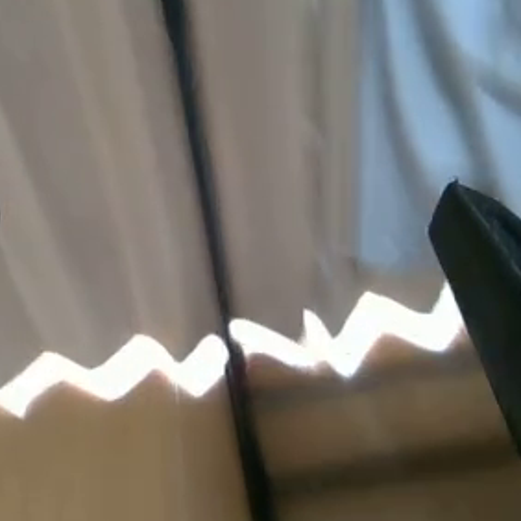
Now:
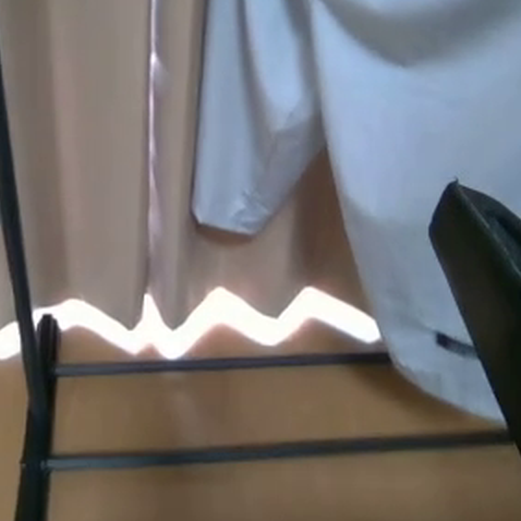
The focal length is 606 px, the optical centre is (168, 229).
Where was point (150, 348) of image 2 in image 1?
[325, 365]
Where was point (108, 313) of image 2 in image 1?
[278, 332]
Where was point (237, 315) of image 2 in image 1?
[397, 321]
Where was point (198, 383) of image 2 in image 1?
[377, 390]
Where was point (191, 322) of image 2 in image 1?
[351, 330]
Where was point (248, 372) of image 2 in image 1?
[420, 373]
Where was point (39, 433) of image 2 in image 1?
[252, 459]
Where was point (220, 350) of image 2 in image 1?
[392, 361]
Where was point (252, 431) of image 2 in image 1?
[438, 430]
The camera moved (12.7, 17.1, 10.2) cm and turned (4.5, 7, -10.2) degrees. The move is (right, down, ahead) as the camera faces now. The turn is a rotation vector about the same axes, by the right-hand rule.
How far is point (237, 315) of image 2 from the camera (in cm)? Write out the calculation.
Match in image 1: (397, 321)
Lens distortion: small
Corrected for the turn = (397, 321) rotated by (-4.5, -7, 10.2) degrees = (296, 398)
Parallax in y = 398 - 315 = 83 px
Pixels from centre = 398 - 229 = 169 px
Depth = (focal length * move down - pixels from centre * move ahead) / parallax = (606 * 17.1 - 169 * 10.2) / 83 = (10362.6 - 1723.8) / 83 = 8638.8 / 83 = 104.1 cm
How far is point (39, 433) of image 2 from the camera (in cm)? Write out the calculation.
Match in image 1: (252, 459)
Lens distortion: small
Corrected for the turn = (252, 459) rotated by (-4.5, -7, 10.2) degrees = (132, 519)
Parallax in x = 132 - 39 = 93 px
Pixels from centre = 132 - 168 = -36 px
Depth = (focal length * move right - pixels from centre * move ahead) / parallax = (606 * 12.7 - (-36) * 10.2) / 93 = (7696.2 - (-367.2)) / 93 = 8063.4 / 93 = 86.7 cm
